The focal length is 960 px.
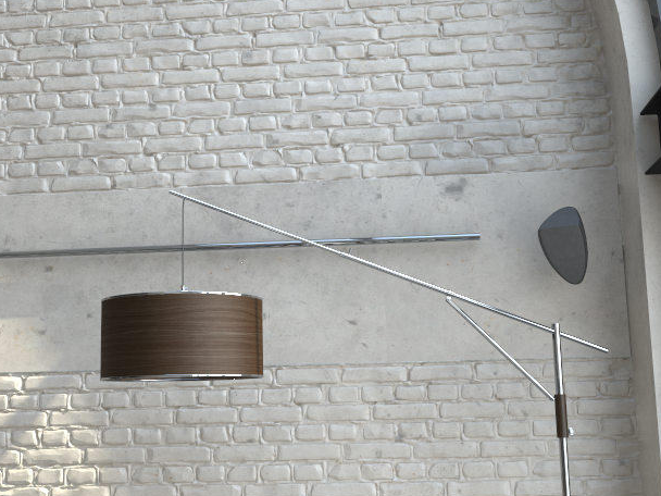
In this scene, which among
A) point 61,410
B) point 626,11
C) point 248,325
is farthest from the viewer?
point 61,410

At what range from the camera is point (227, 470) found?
3.97 m

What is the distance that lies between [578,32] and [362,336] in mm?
1595

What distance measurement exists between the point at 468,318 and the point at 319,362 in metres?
0.76

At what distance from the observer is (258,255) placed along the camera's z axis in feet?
13.4

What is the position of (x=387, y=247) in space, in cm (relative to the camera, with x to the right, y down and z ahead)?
(24, 0, 405)

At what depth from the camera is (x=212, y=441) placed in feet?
13.1

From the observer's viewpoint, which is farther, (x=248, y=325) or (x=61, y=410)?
(x=61, y=410)

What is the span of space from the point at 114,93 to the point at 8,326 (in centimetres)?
112

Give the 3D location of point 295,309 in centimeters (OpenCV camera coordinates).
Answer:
(-15, 26, 404)

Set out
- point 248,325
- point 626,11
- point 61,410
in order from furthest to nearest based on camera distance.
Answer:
1. point 61,410
2. point 626,11
3. point 248,325

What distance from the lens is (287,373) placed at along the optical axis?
4.00 metres

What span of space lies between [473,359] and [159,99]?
1.77 m

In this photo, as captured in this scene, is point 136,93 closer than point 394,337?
No

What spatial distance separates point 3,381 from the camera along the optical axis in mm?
4102

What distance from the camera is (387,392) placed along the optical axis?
395 cm

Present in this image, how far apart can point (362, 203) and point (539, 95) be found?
2.89 feet

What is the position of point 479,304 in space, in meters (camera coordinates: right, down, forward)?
(0.55, 0.20, 3.53)

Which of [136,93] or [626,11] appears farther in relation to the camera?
[136,93]

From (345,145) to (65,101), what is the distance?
1.27 m

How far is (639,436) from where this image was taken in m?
3.81

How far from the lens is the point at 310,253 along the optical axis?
407 centimetres

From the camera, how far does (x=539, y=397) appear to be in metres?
3.90
